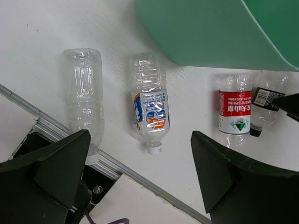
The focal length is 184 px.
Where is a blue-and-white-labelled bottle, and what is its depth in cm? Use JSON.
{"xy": [150, 109], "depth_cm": 32.8}
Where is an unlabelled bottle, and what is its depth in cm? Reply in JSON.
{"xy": [86, 102], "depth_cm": 33.4}
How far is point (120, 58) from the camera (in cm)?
35.8
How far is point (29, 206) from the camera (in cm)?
7.6
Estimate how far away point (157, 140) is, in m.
0.358
